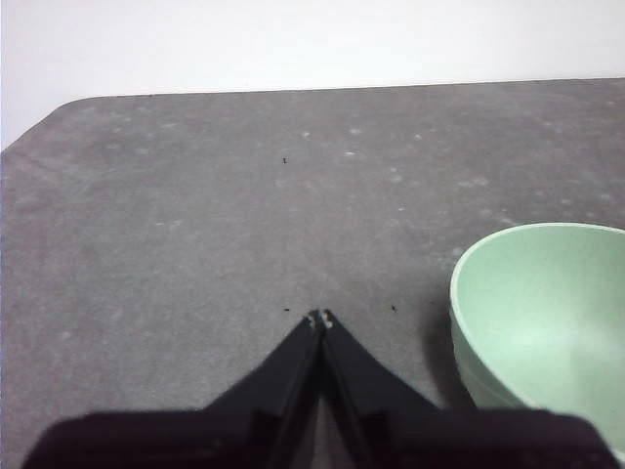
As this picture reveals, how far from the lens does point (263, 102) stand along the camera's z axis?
71.3cm

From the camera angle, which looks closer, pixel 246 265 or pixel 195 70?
pixel 246 265

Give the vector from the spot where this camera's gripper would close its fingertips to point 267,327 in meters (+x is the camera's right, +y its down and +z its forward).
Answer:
(-0.036, 0.035, 0.166)

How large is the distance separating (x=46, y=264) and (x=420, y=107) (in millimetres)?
532

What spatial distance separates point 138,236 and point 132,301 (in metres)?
0.088

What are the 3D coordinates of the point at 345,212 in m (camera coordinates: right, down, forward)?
(0.024, -0.022, 0.421)

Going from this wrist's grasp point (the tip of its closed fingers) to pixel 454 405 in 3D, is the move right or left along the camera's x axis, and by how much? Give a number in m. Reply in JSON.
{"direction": "right", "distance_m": 0.075}

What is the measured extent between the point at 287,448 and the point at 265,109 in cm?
65.1

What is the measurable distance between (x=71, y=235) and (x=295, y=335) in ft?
1.174

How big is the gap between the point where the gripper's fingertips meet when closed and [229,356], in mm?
164

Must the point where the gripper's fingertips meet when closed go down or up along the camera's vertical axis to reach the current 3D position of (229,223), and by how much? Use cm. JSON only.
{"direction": "up", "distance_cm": 3.8}

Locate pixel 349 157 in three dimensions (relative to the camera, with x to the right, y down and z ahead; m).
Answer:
(0.035, -0.092, 0.528)

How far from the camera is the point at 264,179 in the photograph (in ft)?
1.589

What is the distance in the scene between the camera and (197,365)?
27.3 centimetres

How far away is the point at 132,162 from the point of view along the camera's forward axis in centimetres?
52.6

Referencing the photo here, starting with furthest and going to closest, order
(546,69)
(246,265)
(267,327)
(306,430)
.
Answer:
(546,69) > (246,265) > (267,327) > (306,430)

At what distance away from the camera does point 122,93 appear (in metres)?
0.752

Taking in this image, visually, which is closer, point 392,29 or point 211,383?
point 211,383

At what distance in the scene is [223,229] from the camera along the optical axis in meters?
0.401

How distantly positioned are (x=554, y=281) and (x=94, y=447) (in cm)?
26.8

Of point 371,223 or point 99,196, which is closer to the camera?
point 371,223

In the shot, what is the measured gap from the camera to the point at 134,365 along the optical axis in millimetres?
274

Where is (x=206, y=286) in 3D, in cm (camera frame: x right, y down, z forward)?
(-8.6, 3.9, 33.4)

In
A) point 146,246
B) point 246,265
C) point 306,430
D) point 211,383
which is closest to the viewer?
point 306,430

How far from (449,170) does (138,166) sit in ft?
1.168

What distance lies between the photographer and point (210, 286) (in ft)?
1.097

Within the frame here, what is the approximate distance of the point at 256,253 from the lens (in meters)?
0.368
